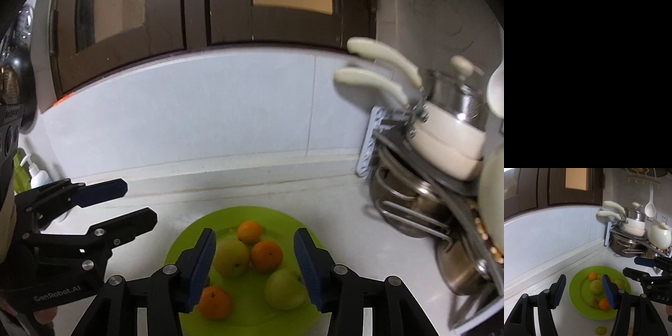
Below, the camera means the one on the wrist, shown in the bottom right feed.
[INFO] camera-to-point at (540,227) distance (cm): 21
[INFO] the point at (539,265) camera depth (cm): 26
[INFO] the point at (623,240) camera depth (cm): 38
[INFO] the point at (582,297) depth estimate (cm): 23
